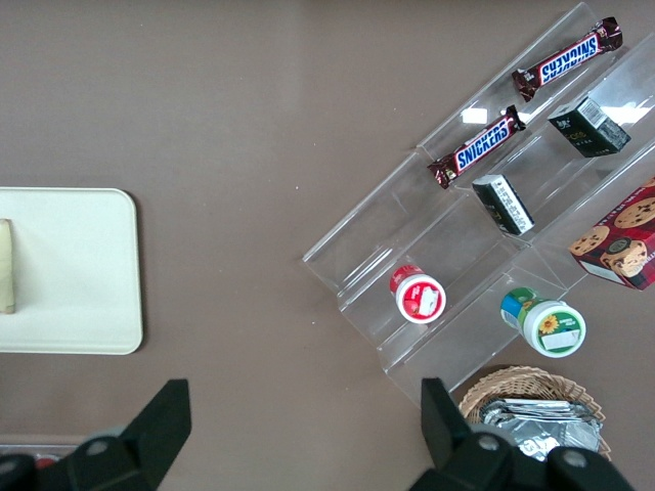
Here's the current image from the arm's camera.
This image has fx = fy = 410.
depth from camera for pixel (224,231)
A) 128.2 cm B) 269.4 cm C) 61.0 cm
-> C
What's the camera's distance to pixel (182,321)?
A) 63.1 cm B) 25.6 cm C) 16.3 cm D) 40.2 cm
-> A
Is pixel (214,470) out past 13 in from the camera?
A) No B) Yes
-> B
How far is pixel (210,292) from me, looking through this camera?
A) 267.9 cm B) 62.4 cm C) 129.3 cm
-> B
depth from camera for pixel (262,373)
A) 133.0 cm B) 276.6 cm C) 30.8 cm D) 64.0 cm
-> D
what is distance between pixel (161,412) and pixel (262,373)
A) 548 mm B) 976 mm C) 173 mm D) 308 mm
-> A
